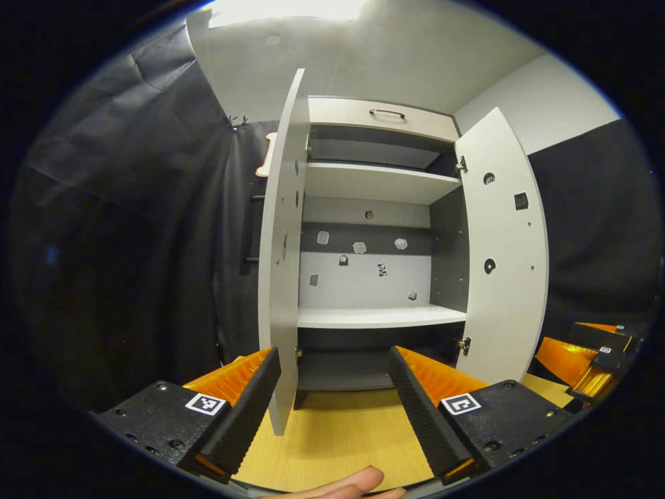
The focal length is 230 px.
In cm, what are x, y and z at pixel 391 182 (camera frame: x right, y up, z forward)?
(7.5, 9.7, 26.4)

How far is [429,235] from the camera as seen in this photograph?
33.4cm

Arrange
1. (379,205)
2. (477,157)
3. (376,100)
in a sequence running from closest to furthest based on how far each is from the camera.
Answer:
(477,157), (376,100), (379,205)

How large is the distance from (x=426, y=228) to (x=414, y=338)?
206 mm

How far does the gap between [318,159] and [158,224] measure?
0.874 feet

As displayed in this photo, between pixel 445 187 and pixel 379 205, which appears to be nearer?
pixel 445 187

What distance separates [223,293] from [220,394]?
0.344m

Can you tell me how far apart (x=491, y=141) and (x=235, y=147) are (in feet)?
1.547

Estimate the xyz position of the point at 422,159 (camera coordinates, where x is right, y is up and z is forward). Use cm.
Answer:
(14.0, 16.1, 30.1)

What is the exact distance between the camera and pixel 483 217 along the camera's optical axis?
0.196m

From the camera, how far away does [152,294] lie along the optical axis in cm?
22.5

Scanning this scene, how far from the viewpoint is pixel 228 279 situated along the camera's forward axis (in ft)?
1.239

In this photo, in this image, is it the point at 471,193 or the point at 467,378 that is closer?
the point at 467,378

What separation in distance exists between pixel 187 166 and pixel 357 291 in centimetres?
35.6

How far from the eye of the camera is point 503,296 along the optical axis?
15.8 cm

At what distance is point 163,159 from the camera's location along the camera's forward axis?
22.2cm

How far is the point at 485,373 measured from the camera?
0.505ft

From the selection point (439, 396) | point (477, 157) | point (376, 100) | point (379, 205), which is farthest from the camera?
point (379, 205)

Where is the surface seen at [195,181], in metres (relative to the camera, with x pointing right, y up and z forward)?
(-0.231, 0.130, 0.306)

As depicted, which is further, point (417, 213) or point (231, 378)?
point (417, 213)

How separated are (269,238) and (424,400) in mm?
117

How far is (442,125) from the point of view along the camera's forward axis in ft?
0.770

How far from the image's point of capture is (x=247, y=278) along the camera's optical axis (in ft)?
1.249
